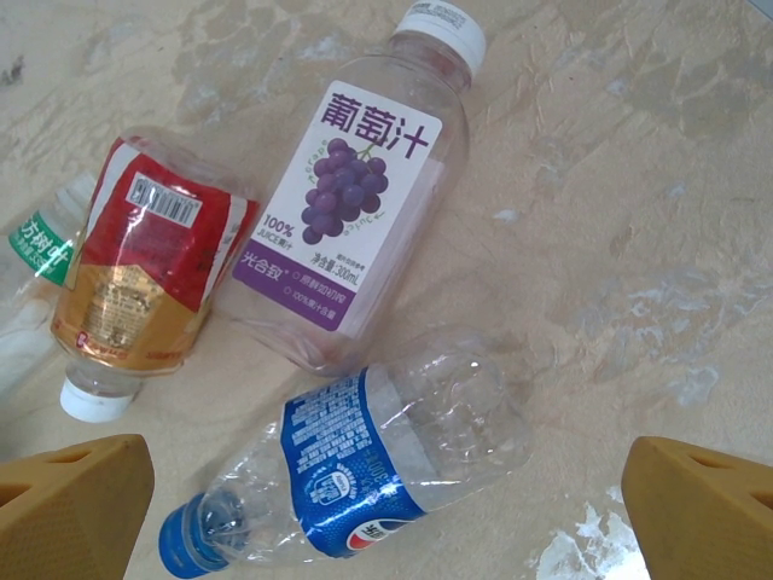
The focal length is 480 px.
If the red-labelled bottle at (x=157, y=266) must leave the photo by the nearest side, which way does it travel, left or right?
Left

In a horizontally flipped copy of this photo, is the grape-juice bottle at (x=362, y=206) to the left or right of the red-labelled bottle at (x=157, y=266)?
Left

Using top-left origin pixel coordinates, which of the red-labelled bottle at (x=157, y=266) or the blue-labelled bottle at (x=362, y=465) has the minimum vertical coordinate?
The red-labelled bottle

